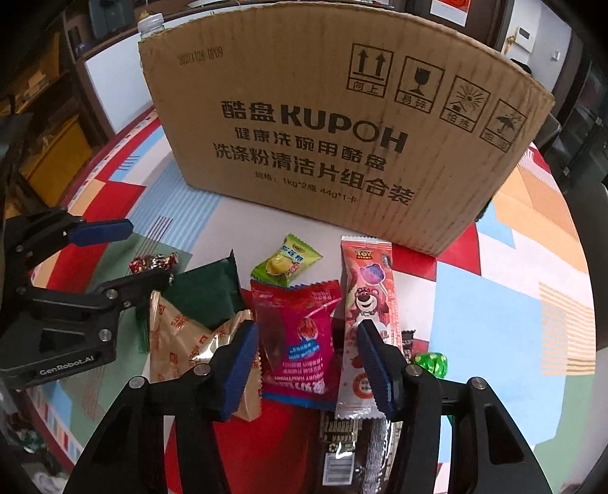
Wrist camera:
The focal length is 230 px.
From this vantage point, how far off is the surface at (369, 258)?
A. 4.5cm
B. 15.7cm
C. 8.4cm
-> B. 15.7cm
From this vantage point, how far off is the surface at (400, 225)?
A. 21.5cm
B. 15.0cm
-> B. 15.0cm
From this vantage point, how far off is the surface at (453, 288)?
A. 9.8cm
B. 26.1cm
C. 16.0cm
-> C. 16.0cm
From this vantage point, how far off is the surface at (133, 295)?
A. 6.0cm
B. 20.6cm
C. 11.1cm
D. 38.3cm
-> C. 11.1cm
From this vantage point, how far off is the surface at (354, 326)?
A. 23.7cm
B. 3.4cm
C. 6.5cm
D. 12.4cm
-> D. 12.4cm
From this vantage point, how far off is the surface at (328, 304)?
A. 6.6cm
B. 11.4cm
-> B. 11.4cm
